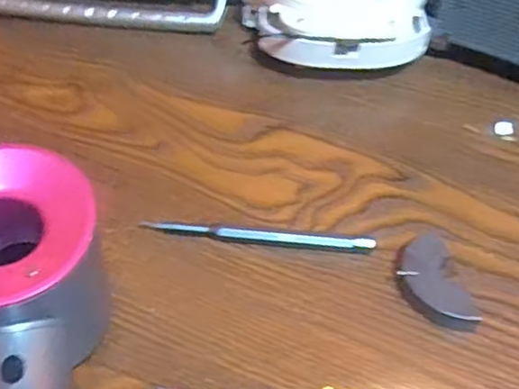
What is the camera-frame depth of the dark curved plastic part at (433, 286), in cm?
34.4
